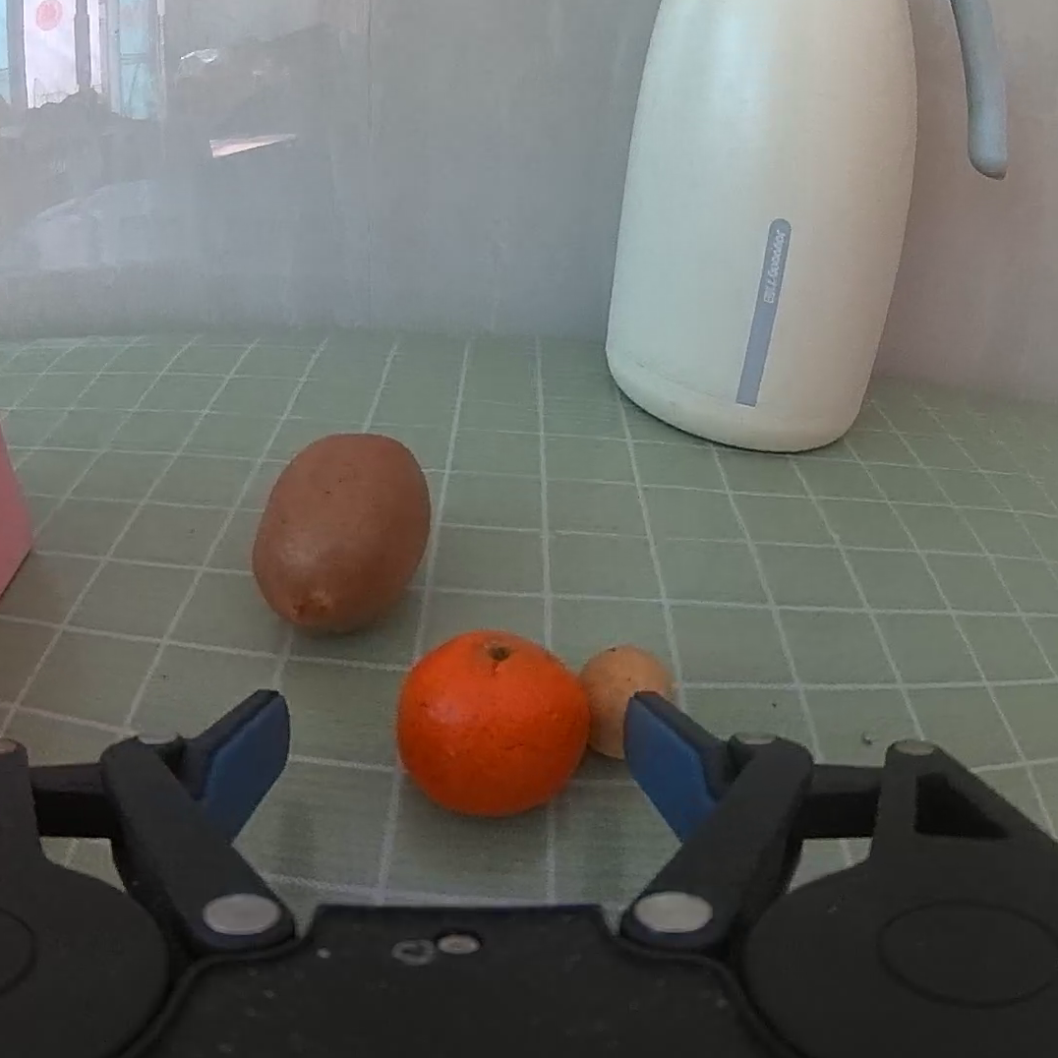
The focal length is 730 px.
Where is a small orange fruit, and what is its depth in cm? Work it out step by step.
Pixel: (490, 722)
Opposite edges: (397, 724), (589, 724)
Span in pixels = 589 - 397 = 192 px
Actual span ≈ 3.9 cm
Distance = focal length * actual span / span in pixels = 730 * 3.9 / 192 = 14.8 cm
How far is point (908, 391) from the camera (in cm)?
35.5
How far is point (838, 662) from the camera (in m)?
0.19
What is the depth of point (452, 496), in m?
0.26
